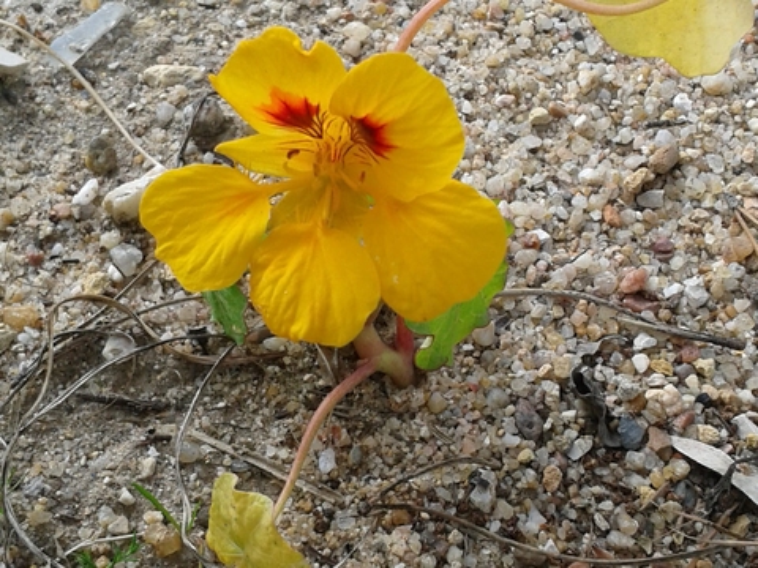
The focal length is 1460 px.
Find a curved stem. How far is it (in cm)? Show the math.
Position in the image: (318, 425)
Endpoints: (273, 519), (370, 360)
Apparent size = sqrt((370 - 273)**2 + (519 - 360)**2) = 186 px
Real size ~ 2.8 cm
Distance = focal length * real size / apparent size = 1460 * 2.8 / 186 = 22.0 cm
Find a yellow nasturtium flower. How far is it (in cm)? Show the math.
Position in the image: (330, 194)
Endpoints: (166, 172), (504, 226)
Apparent size = sqrt((504 - 166)**2 + (226 - 172)**2) = 342 px
Real size ~ 4.6 cm
Distance = focal length * real size / apparent size = 1460 * 4.6 / 342 = 19.6 cm
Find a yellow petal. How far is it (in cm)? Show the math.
Position in the image: (401, 125)
Endpoints: (370, 57), (433, 190)
Apparent size = sqrt((433 - 370)**2 + (190 - 57)**2) = 147 px
Real size ~ 1.9 cm
Distance = focal length * real size / apparent size = 1460 * 1.9 / 147 = 18.9 cm
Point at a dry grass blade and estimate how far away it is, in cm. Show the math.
Position in the image: (630, 314)
Endpoints: (498, 292), (744, 346)
Apparent size = sqrt((744 - 498)**2 + (346 - 292)**2) = 252 px
Real size ~ 4.3 cm
Distance = focal length * real size / apparent size = 1460 * 4.3 / 252 = 24.9 cm
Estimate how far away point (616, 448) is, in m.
0.235
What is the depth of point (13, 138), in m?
0.278
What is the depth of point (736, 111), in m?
0.270
